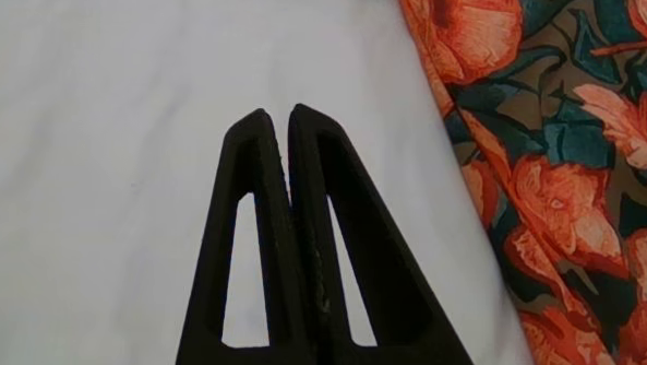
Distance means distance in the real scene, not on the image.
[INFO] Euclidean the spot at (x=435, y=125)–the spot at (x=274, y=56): 0.098 metres
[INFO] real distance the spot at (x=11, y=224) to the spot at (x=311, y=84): 0.178 metres
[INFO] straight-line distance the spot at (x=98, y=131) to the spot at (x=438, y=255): 0.187 metres
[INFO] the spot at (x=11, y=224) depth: 0.340 metres
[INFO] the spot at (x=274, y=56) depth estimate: 0.406 metres
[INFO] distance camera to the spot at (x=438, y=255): 0.362 metres
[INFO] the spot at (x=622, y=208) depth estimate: 0.379 metres
